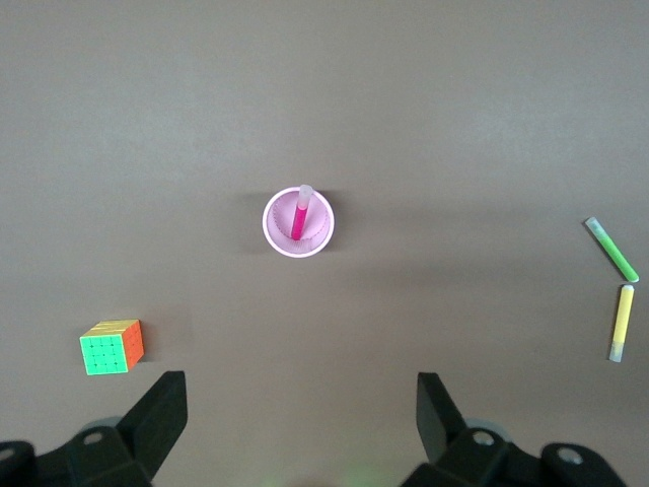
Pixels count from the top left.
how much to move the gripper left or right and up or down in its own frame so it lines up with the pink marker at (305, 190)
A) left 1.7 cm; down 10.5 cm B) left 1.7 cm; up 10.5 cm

B

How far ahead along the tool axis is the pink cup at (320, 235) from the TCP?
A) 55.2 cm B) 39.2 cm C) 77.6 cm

B

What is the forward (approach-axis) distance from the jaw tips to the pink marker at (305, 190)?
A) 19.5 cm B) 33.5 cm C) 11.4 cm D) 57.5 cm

B

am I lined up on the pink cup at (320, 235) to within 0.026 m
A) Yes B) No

B

